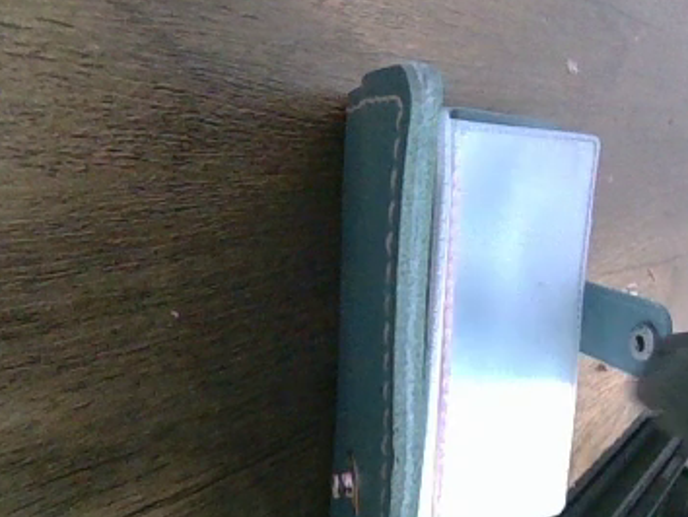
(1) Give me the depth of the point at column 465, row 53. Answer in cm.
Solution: 17.3 cm
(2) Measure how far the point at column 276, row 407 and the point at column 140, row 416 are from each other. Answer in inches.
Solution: 1.2 in
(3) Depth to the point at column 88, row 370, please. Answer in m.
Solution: 0.102 m
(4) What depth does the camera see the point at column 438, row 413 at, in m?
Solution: 0.150 m
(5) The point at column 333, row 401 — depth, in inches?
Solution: 5.9 in
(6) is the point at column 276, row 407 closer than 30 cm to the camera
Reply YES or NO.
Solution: YES
